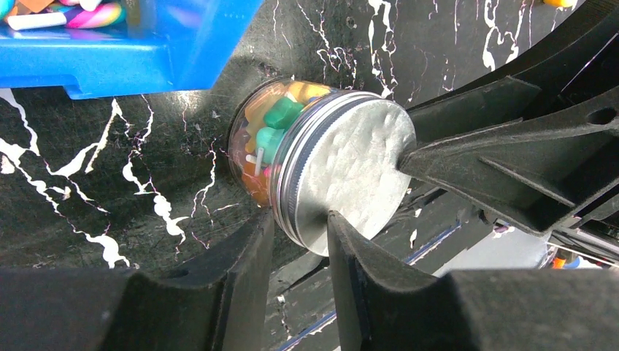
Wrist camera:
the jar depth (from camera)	0.154 m
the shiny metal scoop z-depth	not in view
